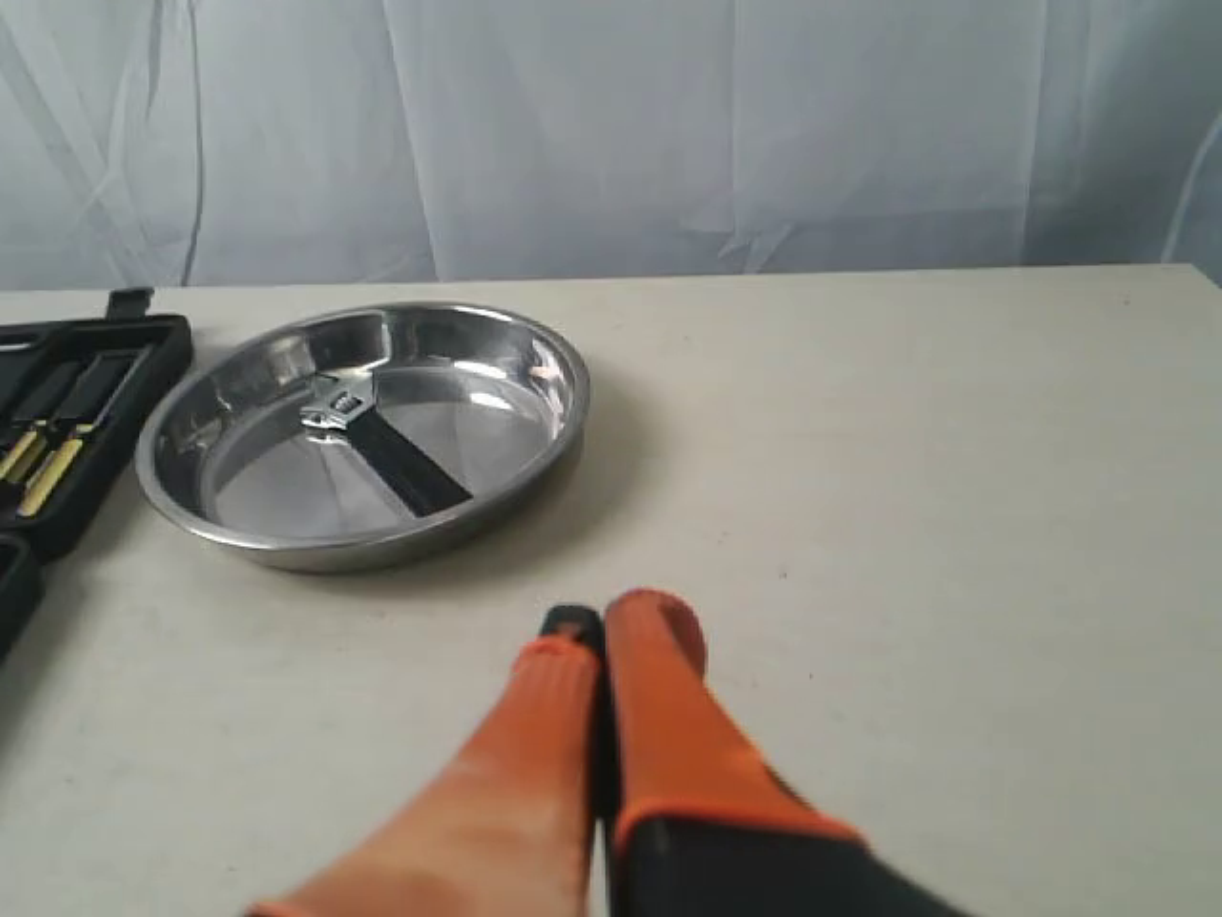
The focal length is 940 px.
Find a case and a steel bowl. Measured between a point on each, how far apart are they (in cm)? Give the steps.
Case: pixel (83, 383), depth ≈ 54.9 cm
Steel bowl: pixel (478, 386), depth ≈ 56.7 cm
Offset across the image ≈ 22.5 cm
Depth offset = 56.7 - 54.9 = 1.8 cm
Distance = sqrt(offset across the image^2 + depth offset^2) = sqrt(22.5^2 + 1.8^2) = 22.6 cm
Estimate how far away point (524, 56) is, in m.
0.67
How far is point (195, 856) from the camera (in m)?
0.33
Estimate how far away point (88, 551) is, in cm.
45.8
